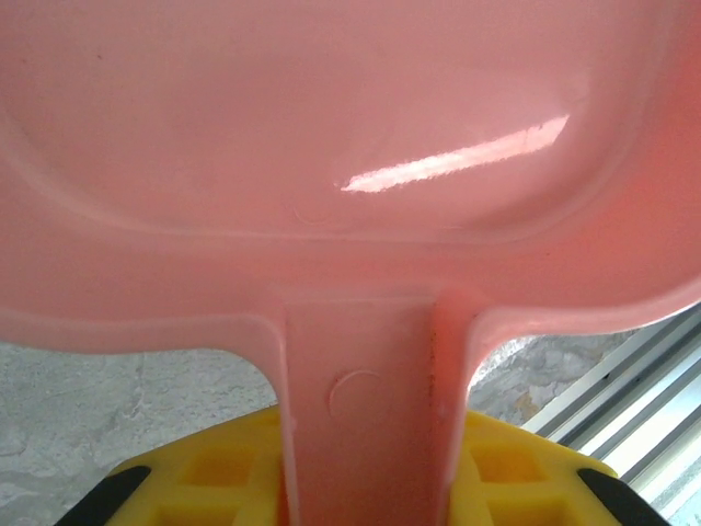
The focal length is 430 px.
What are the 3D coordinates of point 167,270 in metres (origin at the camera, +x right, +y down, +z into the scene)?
(-0.031, 0.001, 0.070)

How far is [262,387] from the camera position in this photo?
277 mm

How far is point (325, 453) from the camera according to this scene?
2.46 inches

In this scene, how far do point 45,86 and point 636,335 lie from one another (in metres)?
0.40

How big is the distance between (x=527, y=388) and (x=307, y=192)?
0.29 m

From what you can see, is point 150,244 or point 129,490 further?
point 150,244

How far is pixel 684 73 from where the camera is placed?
0.262 feet

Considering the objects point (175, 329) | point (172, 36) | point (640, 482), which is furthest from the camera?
point (640, 482)

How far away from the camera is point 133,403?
260 mm

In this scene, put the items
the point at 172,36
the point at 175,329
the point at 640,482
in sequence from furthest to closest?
1. the point at 640,482
2. the point at 172,36
3. the point at 175,329

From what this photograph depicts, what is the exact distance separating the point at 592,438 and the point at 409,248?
326 millimetres

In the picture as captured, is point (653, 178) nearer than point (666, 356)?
Yes

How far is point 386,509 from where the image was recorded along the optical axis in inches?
2.59

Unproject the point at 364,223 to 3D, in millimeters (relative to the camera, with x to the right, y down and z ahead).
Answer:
(2, -8, 86)

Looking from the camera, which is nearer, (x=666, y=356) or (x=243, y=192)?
(x=243, y=192)

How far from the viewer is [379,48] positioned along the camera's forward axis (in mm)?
78

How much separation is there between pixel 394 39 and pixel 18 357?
0.28 metres

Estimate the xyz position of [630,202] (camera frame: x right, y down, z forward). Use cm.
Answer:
(5.1, -1.2, 8.0)

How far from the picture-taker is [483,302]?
0.06 m

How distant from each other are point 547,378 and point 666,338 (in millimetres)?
121

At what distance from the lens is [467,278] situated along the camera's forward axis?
68 millimetres

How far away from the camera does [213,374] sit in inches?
10.70

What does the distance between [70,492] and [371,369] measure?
0.914ft
